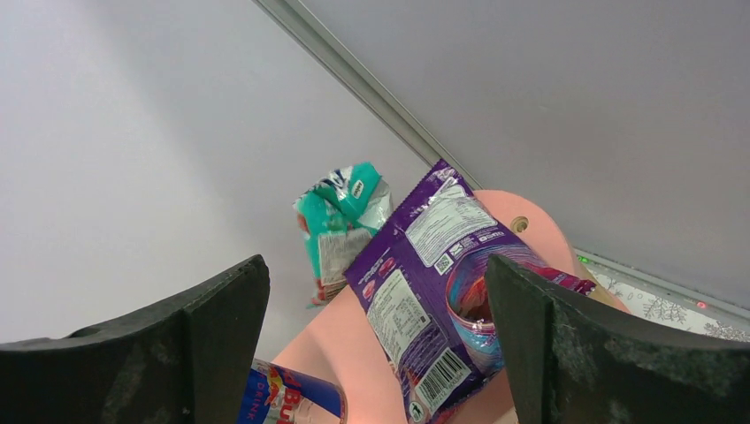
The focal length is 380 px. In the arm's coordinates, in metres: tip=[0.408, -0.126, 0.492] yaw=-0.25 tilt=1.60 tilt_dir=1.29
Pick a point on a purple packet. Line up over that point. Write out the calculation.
Purple packet: at (424, 283)
Spot straight below the gripper: (494, 338)
Offset right in the image ≈ -0.039 m
Offset up in the image ≈ 0.050 m
Image right, in the arm's axes = (cos(yaw), sin(yaw)) = (cos(-0.25), sin(-0.25)) = (0.969, -0.247)
Image up, in the arm's axes = (-sin(yaw), cos(yaw)) = (0.247, 0.969)
Move = offset right · image right + offset up · image up = -0.039 · (0.969, -0.247) + 0.050 · (0.247, 0.969) = (-0.025, 0.058) m
New position = tip + move = (0.408, -0.126) + (-0.025, 0.058) = (0.383, -0.068) m
Distance to move = √((-0.025)² + 0.058²) = 0.063 m
Lined up before the move (within 0.02 m)? 0.063 ≥ 0.02, so no
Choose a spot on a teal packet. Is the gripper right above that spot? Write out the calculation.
Teal packet: at (340, 221)
Spot straight below the gripper: (494, 338)
Offset right in the image ≈ -0.100 m
Offset up in the image ≈ 0.126 m
Image right, in the arm's axes = (cos(yaw), sin(yaw)) = (cos(-0.25), sin(-0.25)) = (0.969, -0.247)
Image up, in the arm's axes = (-sin(yaw), cos(yaw)) = (0.247, 0.969)
Move = offset right · image right + offset up · image up = -0.100 · (0.969, -0.247) + 0.126 · (0.247, 0.969) = (-0.066, 0.147) m
New position = tip + move = (0.408, -0.126) + (-0.066, 0.147) = (0.342, 0.021) m
Distance to move = √((-0.066)² + 0.147²) = 0.161 m
Lined up (within 0.02 m)? 0.161 ≥ 0.02, so no
